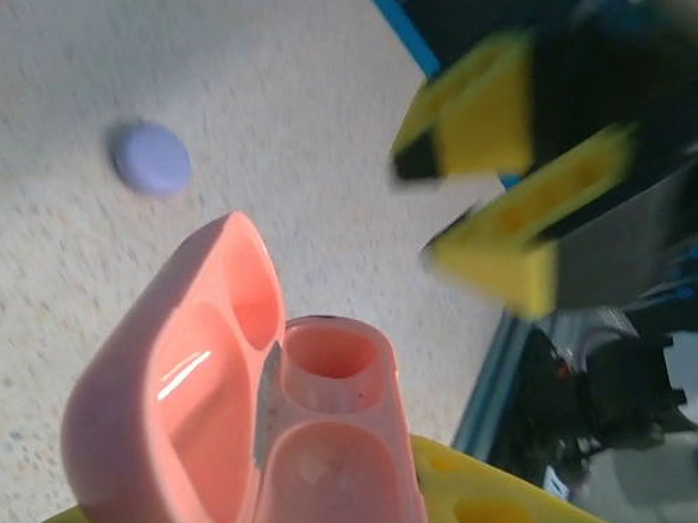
Prompt: Quick one: depth of the surface at (458, 214)? Measure in cm.
Response: 60.4 centimeters

Prompt: In this picture, how far from the camera is the surface at (554, 379)? Measure in cm.
Response: 53.7 centimeters

Prompt: what is distance of the surface at (89, 230) to the camera
Measure in cm.
Response: 31.5 centimeters

Prompt: I'd like the distance from the camera to the surface at (142, 226). Measure in cm.
Response: 34.1 centimeters

Prompt: Tell me if the surface at (171, 99) is farther away than the surface at (522, 337).
Response: No

Prompt: Not the pixel distance, the real one: how far is the surface at (171, 99) from the surface at (142, 226)? Measure in cm.
Response: 10.9 centimeters

Prompt: Compute the norm of the vector from the surface at (458, 214) to the surface at (89, 230). Measure in cm.
Response: 39.9 centimeters

Prompt: Give the 3D distance separating the surface at (522, 337) and the surface at (554, 379). Measure in cm.
Response: 7.5 centimeters

